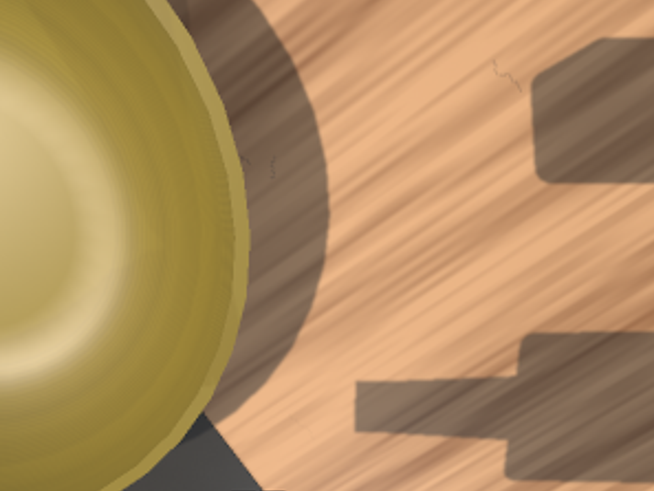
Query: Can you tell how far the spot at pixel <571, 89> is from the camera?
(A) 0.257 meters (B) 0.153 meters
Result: (B)
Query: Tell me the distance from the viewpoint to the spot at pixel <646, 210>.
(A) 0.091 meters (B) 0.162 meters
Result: (B)
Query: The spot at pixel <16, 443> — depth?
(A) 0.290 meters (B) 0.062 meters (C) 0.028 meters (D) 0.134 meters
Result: (D)
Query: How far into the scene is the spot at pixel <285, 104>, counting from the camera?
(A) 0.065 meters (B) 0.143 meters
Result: (B)
